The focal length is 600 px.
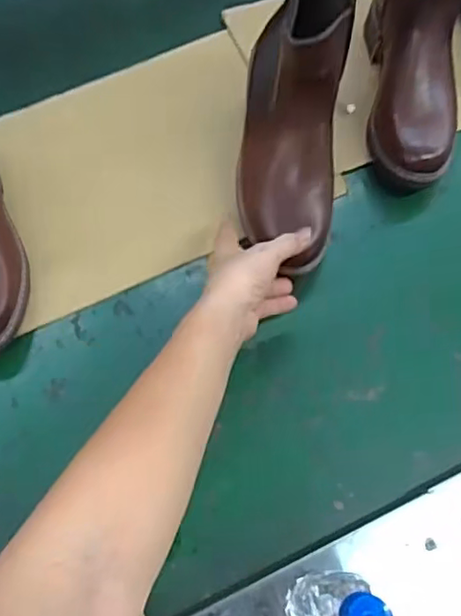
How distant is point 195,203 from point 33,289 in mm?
193

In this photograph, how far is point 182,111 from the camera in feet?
2.221

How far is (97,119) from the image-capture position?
66.7 cm

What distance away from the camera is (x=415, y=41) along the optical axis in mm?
655

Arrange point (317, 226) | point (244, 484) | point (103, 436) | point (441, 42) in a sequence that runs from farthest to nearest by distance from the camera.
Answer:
point (441, 42) → point (317, 226) → point (244, 484) → point (103, 436)

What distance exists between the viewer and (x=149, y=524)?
324mm

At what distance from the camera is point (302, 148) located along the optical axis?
23.10 inches

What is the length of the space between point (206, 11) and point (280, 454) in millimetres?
597

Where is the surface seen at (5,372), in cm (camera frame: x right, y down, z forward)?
(-21.7, 6.3, 56.2)

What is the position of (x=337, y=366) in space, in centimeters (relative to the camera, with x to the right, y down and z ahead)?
(10.3, 5.9, 59.1)

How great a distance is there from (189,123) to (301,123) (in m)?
0.151

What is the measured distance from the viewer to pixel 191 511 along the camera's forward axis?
516 mm

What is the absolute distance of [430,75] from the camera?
0.662 meters

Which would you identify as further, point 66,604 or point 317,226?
point 317,226

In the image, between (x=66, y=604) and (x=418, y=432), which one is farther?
(x=418, y=432)

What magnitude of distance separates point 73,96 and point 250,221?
0.234m

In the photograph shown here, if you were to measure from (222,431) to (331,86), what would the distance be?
0.319m

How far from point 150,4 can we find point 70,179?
296 mm

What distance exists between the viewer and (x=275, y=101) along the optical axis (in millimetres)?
576

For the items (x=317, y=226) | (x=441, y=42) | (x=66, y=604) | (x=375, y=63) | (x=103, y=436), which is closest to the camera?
(x=66, y=604)

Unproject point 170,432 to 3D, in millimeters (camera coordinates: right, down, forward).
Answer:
(-37, 78, 362)

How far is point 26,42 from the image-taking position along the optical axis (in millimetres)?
771

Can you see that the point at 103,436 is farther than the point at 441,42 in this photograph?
No
